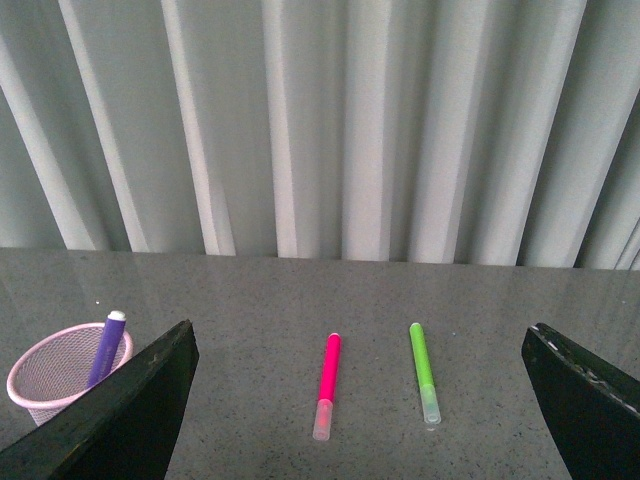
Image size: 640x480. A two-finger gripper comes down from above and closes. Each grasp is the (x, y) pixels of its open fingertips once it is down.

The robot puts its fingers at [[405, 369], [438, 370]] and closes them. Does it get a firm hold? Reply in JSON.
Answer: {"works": true}

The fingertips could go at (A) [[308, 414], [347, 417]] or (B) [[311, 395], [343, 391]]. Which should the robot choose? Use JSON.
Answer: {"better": "B", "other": "off_balance"}

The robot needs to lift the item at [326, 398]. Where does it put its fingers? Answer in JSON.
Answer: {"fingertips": [[312, 379], [346, 382]]}

